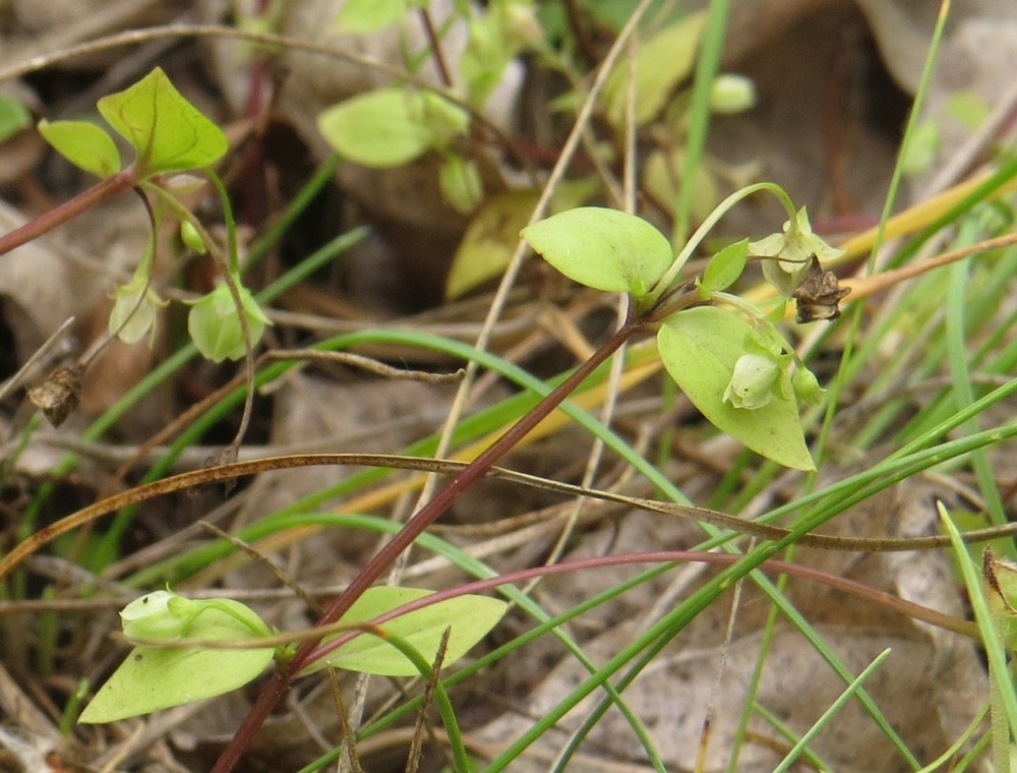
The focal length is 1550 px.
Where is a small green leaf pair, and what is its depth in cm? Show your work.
Location: (246, 663)
Opposite edges: (103, 685), (502, 614)
Size in pixels = sqrt((502 - 103)^2 + (685 - 614)^2) = 405 px
Actual size: about 2.9 cm
Distance from the camera = focal length * actual size / size in pixels = 1550 * 2.9 / 405 = 11.1 cm
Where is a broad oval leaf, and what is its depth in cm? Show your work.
Location: (182, 668)
Opposite edges: (78, 719), (265, 628)
Size in pixels = sqrt((265 - 78)^2 + (719 - 628)^2) = 208 px
Actual size: about 1.5 cm
Distance from the camera = focal length * actual size / size in pixels = 1550 * 1.5 / 208 = 11.2 cm
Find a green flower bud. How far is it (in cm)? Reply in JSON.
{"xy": [225, 323], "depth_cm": 12.6}
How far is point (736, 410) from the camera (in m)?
0.111
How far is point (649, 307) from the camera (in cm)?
11.1
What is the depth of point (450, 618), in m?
0.115
